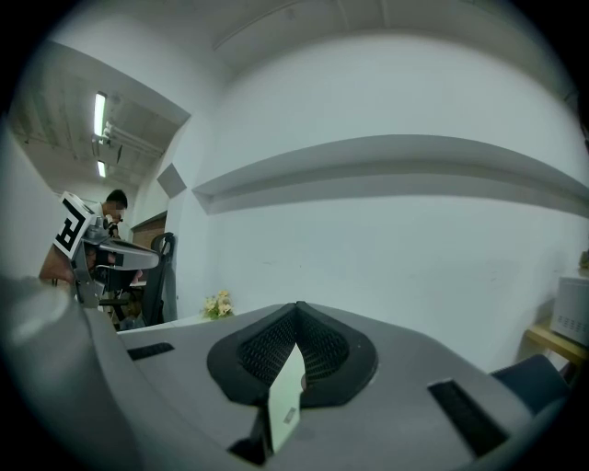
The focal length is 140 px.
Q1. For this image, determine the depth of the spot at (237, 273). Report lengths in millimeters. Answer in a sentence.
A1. The depth of the spot at (237, 273) is 723 millimeters.

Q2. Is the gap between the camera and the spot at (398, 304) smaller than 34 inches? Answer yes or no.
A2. yes

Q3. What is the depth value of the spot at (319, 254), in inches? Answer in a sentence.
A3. From the lens, the spot at (319, 254) is about 21.6 inches away.

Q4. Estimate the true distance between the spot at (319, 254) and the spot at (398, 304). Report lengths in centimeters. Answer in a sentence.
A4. The spot at (319, 254) and the spot at (398, 304) are 35.2 centimeters apart.

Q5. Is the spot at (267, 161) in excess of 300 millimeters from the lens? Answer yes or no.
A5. yes

